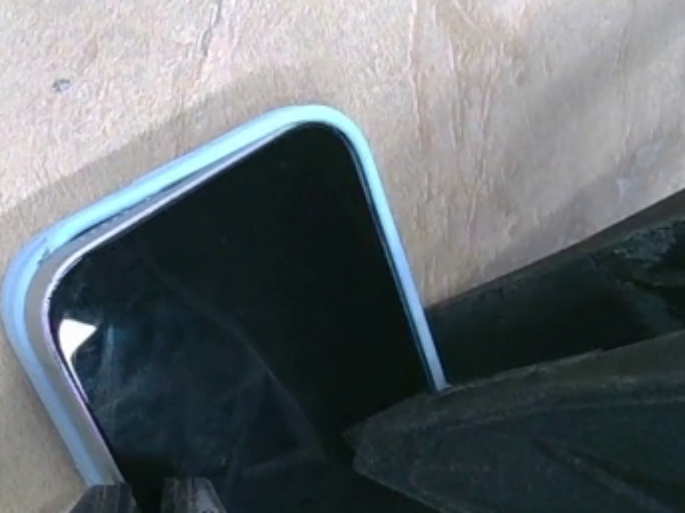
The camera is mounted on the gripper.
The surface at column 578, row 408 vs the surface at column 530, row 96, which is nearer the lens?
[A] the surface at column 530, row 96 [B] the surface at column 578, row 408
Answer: B
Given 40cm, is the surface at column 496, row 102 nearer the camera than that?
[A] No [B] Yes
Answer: B
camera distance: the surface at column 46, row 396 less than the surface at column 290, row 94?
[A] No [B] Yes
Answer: B
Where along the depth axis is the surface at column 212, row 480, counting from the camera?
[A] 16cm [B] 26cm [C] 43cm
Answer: A
